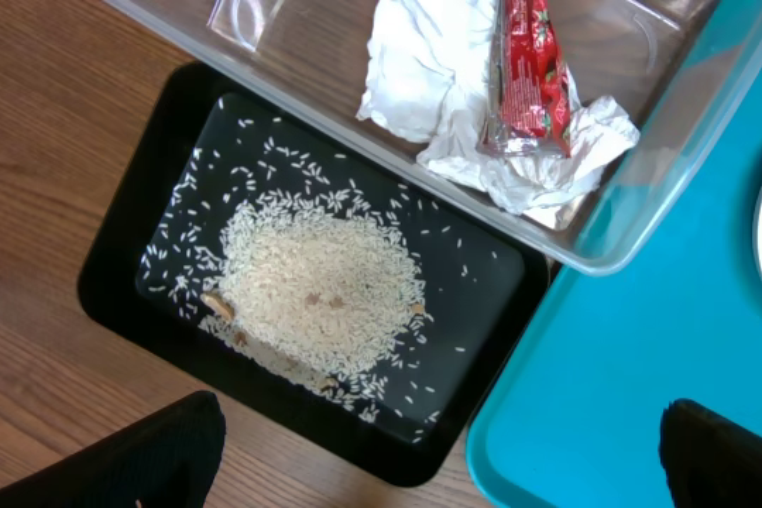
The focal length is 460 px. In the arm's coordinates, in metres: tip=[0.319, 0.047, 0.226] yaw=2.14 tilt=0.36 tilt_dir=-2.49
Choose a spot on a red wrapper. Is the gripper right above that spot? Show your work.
Red wrapper: at (529, 117)
Spot straight below the gripper: (454, 272)
Offset right in the image ~ 0.042 m
Offset up in the image ~ 0.095 m
Image right, in the arm's axes = (cos(yaw), sin(yaw)) = (cos(2.14), sin(2.14)) = (-0.539, 0.842)
Image up, in the arm's axes = (-sin(yaw), cos(yaw)) = (-0.842, -0.539)
Move = offset right * image right + offset up * image up = 0.042 * (-0.539, 0.842) + 0.095 * (-0.842, -0.539) = (-0.103, -0.016) m
Goal = tip + move = (0.319, 0.047) + (-0.103, -0.016) = (0.216, 0.031) m
Distance to move = sqrt((-0.103)**2 + (-0.016)**2) = 0.104 m
Lined up (within 0.02 m)? 0.104 >= 0.02, so no
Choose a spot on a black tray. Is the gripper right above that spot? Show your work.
Black tray: at (384, 453)
Spot straight below the gripper: (454, 272)
Offset right in the image ~ -0.049 m
Offset up in the image ~ -0.132 m
Image right, in the arm's axes = (cos(yaw), sin(yaw)) = (cos(2.14), sin(2.14)) = (-0.539, 0.842)
Image up, in the arm's axes = (-sin(yaw), cos(yaw)) = (-0.842, -0.539)
Move = offset right * image right + offset up * image up = -0.049 * (-0.539, 0.842) + (-0.132) * (-0.842, -0.539) = (0.138, 0.030) m
Goal = tip + move = (0.319, 0.047) + (0.138, 0.030) = (0.457, 0.077) m
Distance to move = sqrt(0.138**2 + 0.030**2) = 0.141 m
Lined up (within 0.02 m)? 0.141 >= 0.02, so no
